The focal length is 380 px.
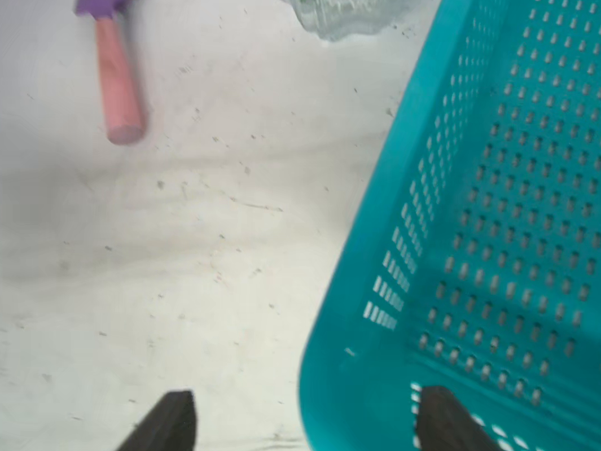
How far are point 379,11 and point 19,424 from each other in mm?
371

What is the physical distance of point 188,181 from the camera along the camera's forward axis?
11.48 inches

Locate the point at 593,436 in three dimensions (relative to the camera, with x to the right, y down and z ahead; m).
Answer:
(0.157, 0.104, 0.210)

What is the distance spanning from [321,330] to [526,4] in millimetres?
278

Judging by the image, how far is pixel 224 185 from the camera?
0.285 m

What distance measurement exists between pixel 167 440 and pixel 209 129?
24.7 centimetres

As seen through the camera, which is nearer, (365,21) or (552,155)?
(552,155)

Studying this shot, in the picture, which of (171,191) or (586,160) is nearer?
(586,160)

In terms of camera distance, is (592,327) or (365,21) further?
(365,21)

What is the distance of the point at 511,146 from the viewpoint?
251mm

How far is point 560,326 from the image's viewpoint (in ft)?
0.733

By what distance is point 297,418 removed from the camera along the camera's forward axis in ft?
0.790

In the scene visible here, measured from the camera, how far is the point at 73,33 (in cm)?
34.8

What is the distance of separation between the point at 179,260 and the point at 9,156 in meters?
0.190

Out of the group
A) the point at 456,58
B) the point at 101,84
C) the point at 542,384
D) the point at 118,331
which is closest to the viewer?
the point at 456,58

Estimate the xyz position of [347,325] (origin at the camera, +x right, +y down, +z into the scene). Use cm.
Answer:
(1.8, 3.5, 14.9)

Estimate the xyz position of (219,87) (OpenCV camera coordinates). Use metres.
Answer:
(-0.067, -0.106, 0.306)

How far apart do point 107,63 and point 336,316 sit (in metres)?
0.274

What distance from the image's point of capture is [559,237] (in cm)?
23.4

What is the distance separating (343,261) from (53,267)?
0.825ft

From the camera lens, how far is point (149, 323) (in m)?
0.272

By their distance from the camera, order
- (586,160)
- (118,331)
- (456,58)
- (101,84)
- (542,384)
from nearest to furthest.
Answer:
(456,58) < (542,384) < (586,160) < (118,331) < (101,84)

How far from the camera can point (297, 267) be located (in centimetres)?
26.2
